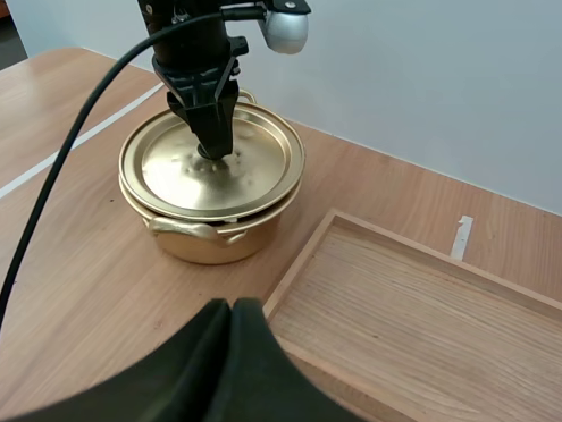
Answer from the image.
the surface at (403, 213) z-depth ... 479 mm.
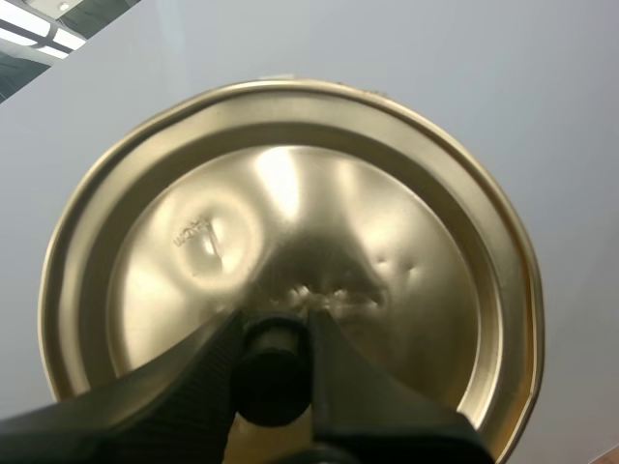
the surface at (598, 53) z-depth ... 354 mm.
